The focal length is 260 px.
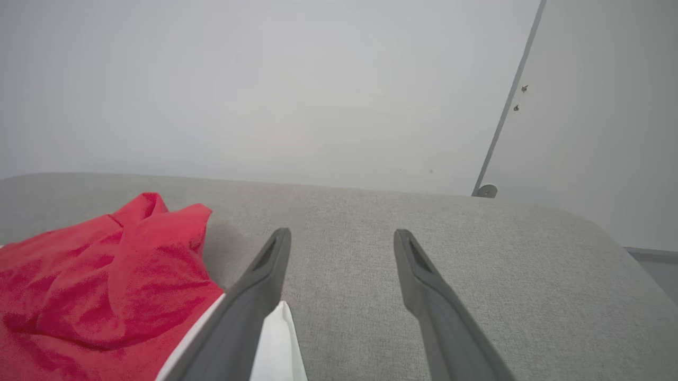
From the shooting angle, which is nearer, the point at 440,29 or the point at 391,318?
the point at 391,318

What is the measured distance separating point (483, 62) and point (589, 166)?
0.359 metres

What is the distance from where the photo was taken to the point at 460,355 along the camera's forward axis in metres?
0.060

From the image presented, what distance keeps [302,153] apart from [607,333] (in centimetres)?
52.1

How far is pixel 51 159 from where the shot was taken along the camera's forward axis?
0.632 metres

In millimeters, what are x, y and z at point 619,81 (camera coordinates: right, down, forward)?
(511, -238, 456)

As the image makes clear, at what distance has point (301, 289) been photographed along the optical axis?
0.812 feet

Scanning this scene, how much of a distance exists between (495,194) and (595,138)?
216mm

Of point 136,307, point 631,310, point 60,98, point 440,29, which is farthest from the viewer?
point 60,98

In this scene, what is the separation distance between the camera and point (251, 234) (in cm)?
30.6

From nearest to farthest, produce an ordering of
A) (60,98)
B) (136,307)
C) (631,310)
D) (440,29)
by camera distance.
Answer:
(136,307) < (631,310) < (440,29) < (60,98)

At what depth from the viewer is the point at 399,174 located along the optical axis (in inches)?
22.36

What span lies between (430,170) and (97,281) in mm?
542

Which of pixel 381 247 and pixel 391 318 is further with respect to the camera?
pixel 381 247

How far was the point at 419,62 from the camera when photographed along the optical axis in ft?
1.452

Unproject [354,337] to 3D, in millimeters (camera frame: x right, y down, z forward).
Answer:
(10, 104, 213)

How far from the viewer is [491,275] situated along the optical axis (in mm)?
274

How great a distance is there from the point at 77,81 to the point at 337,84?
0.542 meters

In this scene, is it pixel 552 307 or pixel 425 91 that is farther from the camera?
pixel 425 91

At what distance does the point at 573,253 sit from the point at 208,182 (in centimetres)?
51.9

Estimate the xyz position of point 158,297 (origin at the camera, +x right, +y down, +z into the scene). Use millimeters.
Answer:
(-138, 66, 194)

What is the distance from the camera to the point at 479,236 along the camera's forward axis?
323mm

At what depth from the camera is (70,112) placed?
554 millimetres
